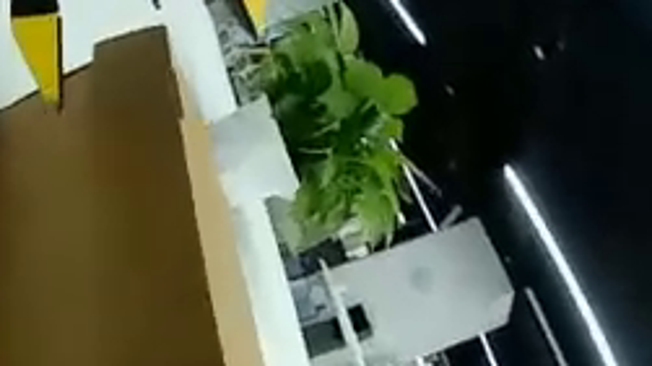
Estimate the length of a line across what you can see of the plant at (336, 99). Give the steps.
Actual size ≈ 36.5 cm
Opposite edges: (311, 16), (379, 240)
Size in the image = sqrt((379 - 311)^2 + (240 - 16)^2) = 234 px
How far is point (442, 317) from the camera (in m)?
5.485
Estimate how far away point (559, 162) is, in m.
3.371
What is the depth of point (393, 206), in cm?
81.1
